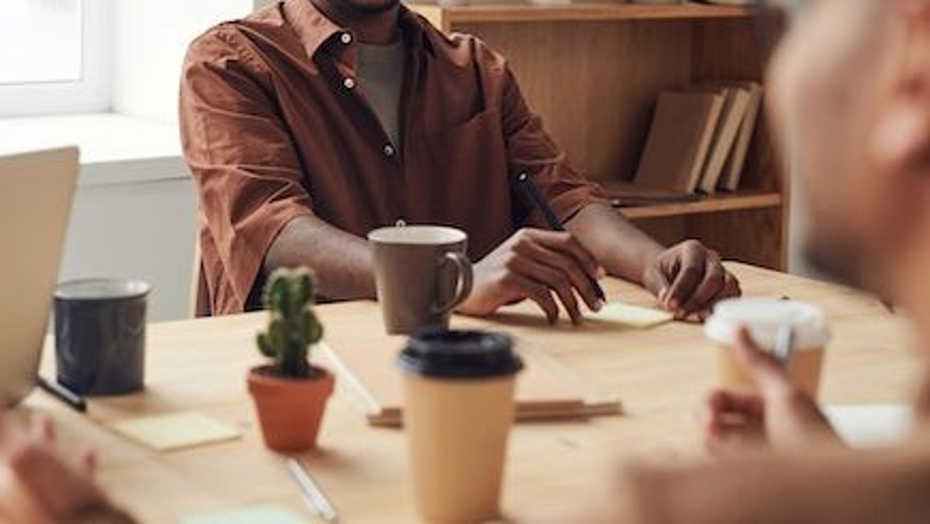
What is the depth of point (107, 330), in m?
1.720
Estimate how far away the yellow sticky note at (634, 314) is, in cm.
208.0
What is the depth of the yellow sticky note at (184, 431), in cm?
158.6
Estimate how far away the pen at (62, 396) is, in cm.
170.5
